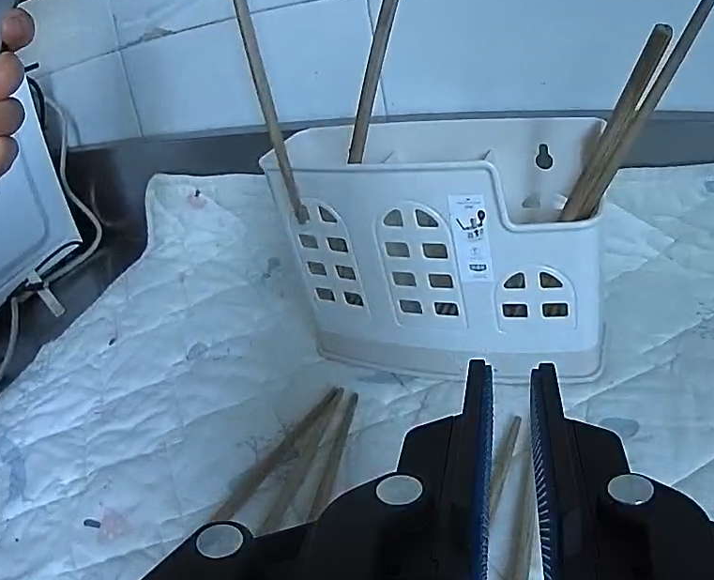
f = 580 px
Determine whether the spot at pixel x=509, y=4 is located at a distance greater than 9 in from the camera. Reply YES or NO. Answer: YES.
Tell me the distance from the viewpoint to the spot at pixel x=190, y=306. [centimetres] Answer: 50.4 cm.
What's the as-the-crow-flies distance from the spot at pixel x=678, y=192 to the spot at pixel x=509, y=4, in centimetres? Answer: 18.5 cm.
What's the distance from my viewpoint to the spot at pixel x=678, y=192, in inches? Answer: 13.9 in.
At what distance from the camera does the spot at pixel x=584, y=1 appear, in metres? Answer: 0.345 m.
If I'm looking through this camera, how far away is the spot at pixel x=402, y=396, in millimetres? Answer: 350 mm.
